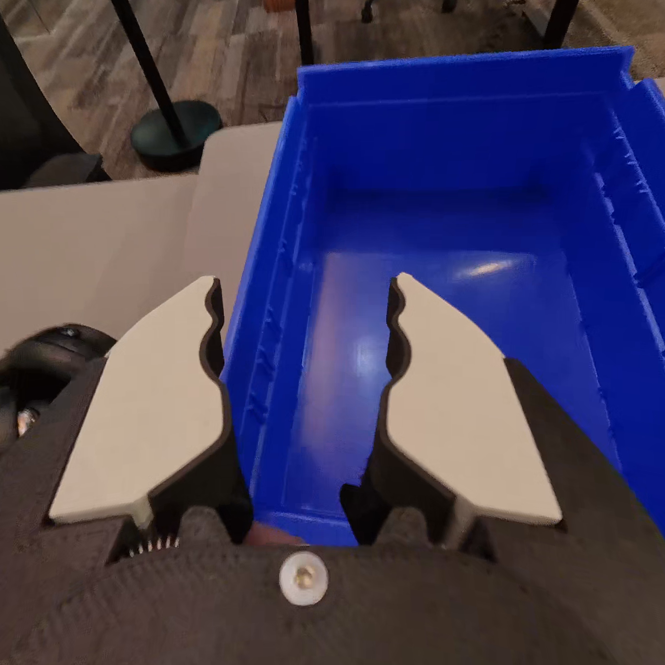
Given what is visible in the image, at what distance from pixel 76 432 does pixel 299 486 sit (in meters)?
0.181

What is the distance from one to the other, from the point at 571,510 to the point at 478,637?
0.090 feet

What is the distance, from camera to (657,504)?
20.6 cm

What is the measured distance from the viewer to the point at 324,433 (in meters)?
0.248

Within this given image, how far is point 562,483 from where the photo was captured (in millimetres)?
69

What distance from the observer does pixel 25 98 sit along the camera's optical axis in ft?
1.866

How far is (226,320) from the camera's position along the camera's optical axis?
0.291 meters

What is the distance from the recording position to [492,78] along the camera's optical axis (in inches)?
10.30

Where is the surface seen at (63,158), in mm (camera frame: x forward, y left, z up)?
(562, 424, 273)

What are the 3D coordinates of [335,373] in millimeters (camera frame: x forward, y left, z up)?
(267, 1, -26)

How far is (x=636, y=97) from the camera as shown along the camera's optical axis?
0.236m

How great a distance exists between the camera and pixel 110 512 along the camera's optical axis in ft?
0.195

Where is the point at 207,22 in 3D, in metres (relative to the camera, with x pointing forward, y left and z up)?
(2.061, 0.724, 1.762)

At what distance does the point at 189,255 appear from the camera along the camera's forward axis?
0.323m

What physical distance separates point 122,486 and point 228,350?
0.109m
